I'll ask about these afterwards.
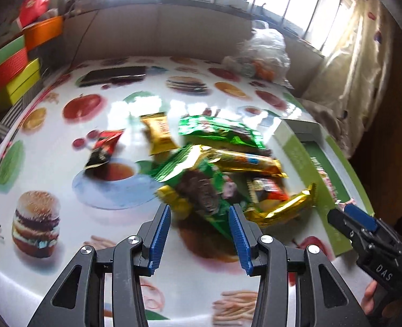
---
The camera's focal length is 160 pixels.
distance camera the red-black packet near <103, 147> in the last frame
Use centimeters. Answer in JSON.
{"result_cm": 16.6}

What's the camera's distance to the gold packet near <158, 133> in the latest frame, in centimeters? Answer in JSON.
{"result_cm": 19.2}

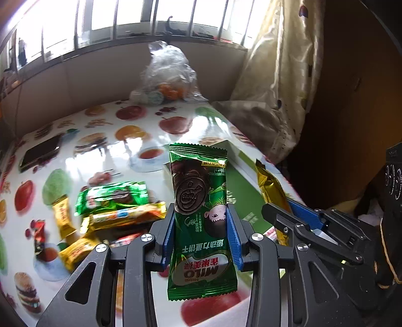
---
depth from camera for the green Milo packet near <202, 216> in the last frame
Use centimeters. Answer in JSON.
{"result_cm": 10.5}

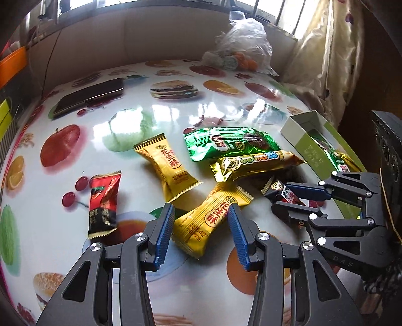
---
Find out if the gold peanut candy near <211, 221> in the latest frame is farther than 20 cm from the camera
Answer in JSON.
{"result": false}

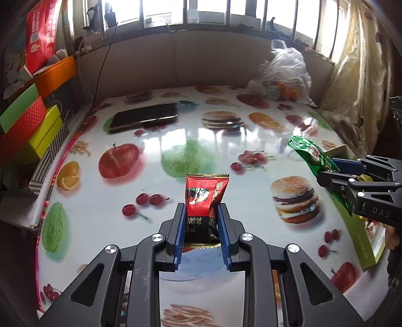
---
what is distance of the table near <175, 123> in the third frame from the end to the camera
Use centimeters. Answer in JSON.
{"result_cm": 38.0}

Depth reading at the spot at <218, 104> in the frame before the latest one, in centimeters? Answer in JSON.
{"result_cm": 25.2}

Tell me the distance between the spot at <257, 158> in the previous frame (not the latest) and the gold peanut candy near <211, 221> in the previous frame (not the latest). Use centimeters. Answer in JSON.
{"result_cm": 8.5}

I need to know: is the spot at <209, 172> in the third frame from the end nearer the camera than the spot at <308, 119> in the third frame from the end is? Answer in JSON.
{"result": true}

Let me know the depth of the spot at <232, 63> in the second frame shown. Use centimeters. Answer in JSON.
{"result_cm": 57.3}

